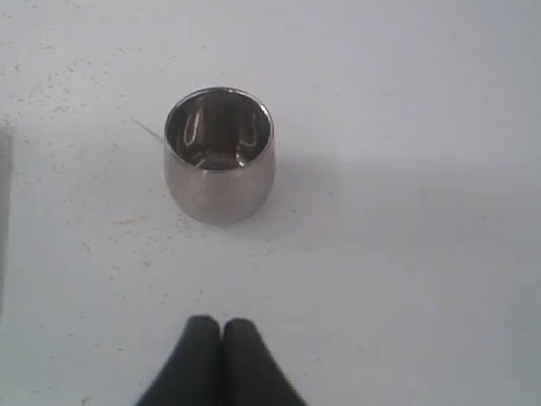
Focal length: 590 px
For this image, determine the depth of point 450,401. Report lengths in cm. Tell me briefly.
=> From the lens, point 450,401 is about 35.9 centimetres away.
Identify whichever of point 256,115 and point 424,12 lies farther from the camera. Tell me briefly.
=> Comparing point 424,12 and point 256,115, the more distant object is point 424,12.
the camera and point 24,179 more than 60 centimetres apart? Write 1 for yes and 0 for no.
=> 0
